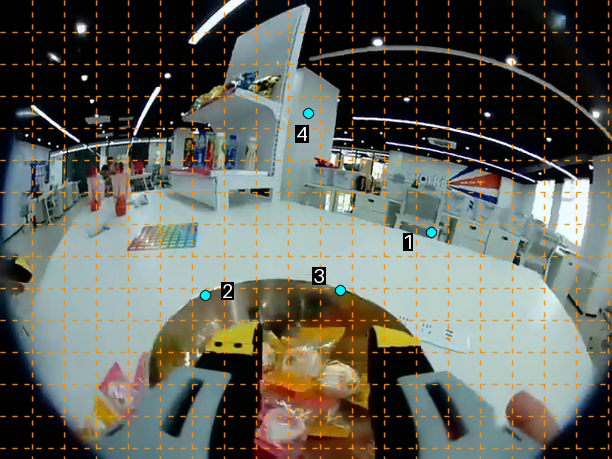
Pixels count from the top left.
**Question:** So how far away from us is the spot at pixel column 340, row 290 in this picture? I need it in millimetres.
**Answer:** about 195 mm

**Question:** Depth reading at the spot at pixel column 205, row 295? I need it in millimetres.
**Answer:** about 161 mm

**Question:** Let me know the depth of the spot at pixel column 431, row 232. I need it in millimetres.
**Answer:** about 1829 mm

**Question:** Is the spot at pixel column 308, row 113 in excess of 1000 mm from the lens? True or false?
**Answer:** true

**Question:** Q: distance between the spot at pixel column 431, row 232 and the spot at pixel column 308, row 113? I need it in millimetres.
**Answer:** about 2322 mm

